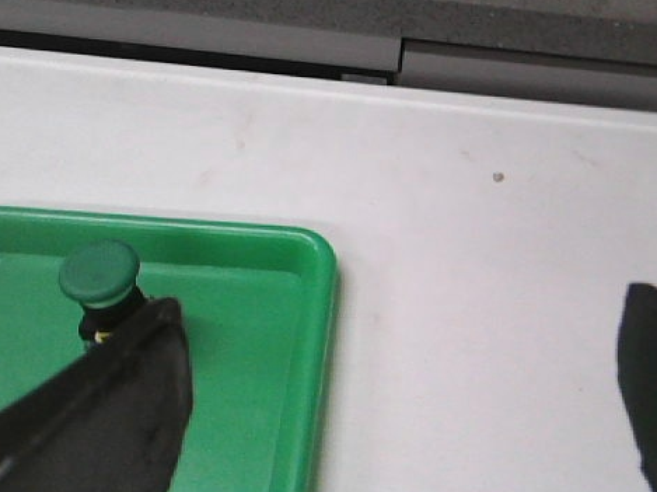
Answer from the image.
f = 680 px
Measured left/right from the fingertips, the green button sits 0.154 m to the left.
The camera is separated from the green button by 0.350 m.
